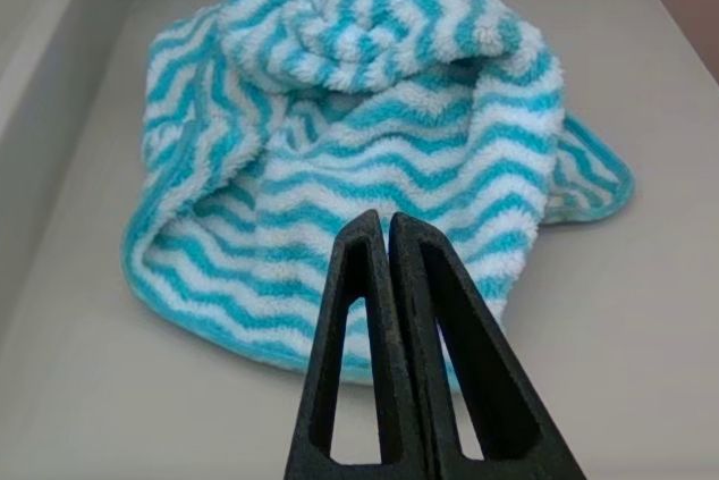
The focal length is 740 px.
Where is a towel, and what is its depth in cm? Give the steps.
Location: (354, 93)
Endpoints: (162, 315), (518, 17)
Apparent size = √((518 - 162)² + (315 - 17)²) = 464 px
True size ≈ 19.1 cm
Distance = focal length · true size / apparent size = 740 · 19.1 / 464 = 30.5 cm
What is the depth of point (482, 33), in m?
0.299
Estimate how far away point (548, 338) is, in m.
0.300
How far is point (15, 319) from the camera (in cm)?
31.1
